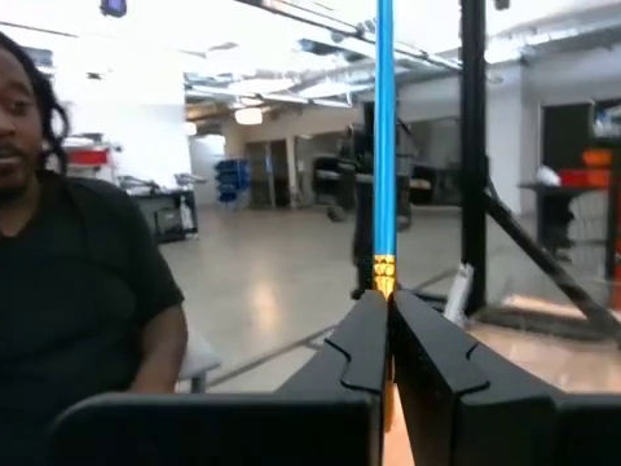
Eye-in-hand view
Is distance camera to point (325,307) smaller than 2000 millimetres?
nope
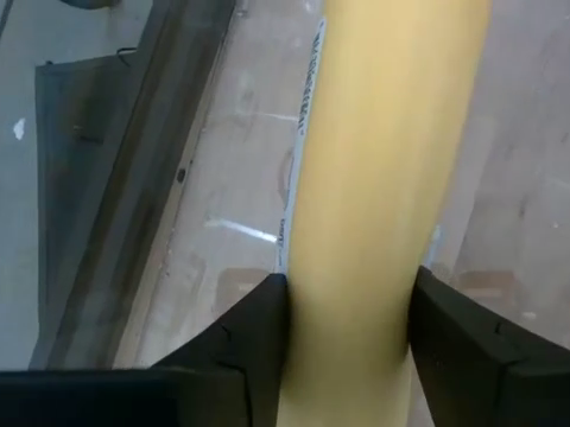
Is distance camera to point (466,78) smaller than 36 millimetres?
nope
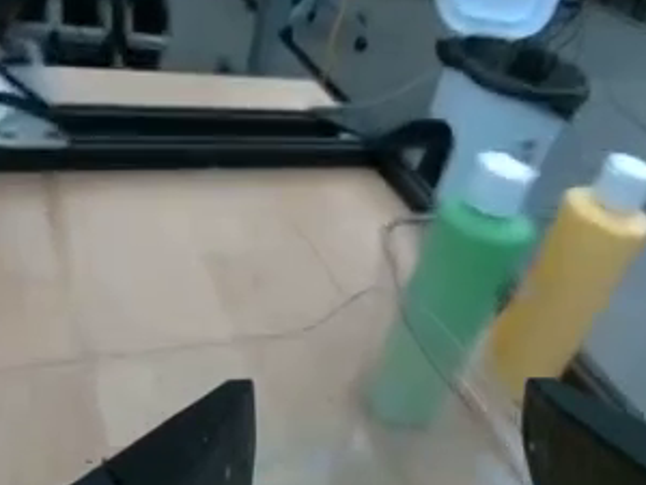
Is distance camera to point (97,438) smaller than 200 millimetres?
nope
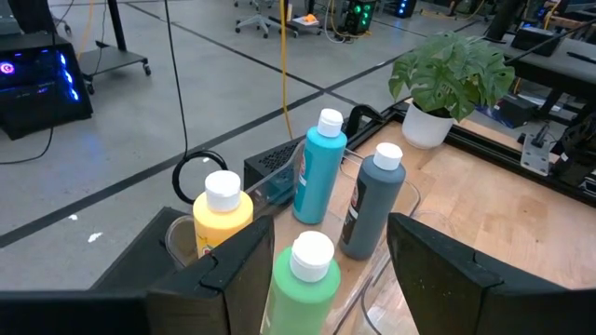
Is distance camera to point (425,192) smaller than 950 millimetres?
yep
